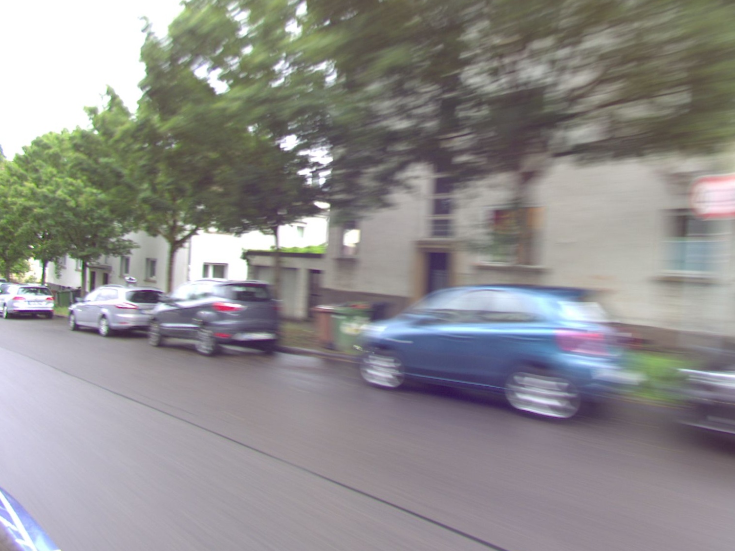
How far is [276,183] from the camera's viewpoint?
13980 mm

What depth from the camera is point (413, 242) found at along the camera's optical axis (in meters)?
14.7

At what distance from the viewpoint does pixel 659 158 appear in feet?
28.2

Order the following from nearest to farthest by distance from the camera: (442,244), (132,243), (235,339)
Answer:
(235,339) → (442,244) → (132,243)

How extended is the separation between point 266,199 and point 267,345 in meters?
4.10

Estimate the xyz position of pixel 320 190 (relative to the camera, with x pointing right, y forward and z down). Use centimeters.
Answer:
(-113, 1198, -201)

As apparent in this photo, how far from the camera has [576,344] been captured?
5.13 metres

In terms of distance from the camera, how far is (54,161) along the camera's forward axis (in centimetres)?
2375

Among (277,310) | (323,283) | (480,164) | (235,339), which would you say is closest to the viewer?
(480,164)

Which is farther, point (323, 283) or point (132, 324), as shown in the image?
point (323, 283)

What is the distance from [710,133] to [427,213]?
8.87m

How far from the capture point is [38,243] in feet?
99.2

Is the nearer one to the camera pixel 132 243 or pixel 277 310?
pixel 277 310

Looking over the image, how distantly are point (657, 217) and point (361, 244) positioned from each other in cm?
891

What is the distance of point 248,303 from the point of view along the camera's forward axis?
10600 mm

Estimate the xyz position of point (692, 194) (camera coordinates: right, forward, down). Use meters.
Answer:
(6.63, 9.55, -1.62)

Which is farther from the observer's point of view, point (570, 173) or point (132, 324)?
point (132, 324)

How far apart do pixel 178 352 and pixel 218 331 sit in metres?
1.64

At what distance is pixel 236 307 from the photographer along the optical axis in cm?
1041

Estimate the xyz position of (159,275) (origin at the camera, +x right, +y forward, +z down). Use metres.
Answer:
(-11.29, 27.31, 0.00)

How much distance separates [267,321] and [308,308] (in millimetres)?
7424

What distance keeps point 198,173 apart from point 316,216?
14.0ft

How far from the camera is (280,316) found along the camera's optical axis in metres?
11.2
